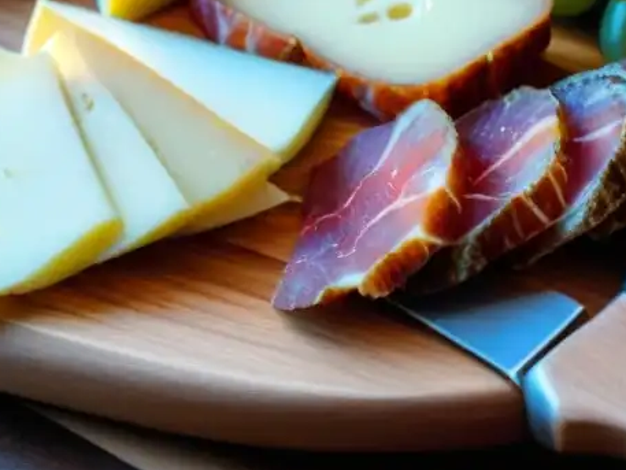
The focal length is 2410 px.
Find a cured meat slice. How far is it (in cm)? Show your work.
Pixel: (378, 210)
Endpoints: (291, 310), (452, 124)
Size in pixels = √((452 − 291)² + (310 − 124)²) = 246 px
Real size ≈ 5.4 cm
Depth = focal length × real size ÷ size in pixels = 2410 × 5.4 ÷ 246 = 52.9 cm
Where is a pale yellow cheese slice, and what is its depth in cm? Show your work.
Pixel: (208, 76)
Endpoints: (34, 8), (321, 118)
Size in pixels = √((321 − 34)² + (118 − 8)²) = 307 px
Real size ≈ 7.4 cm
Depth = focal length × real size ÷ size in pixels = 2410 × 7.4 ÷ 307 = 58.1 cm
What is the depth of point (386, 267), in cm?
51.6
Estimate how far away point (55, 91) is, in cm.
56.7
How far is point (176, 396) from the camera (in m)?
0.518
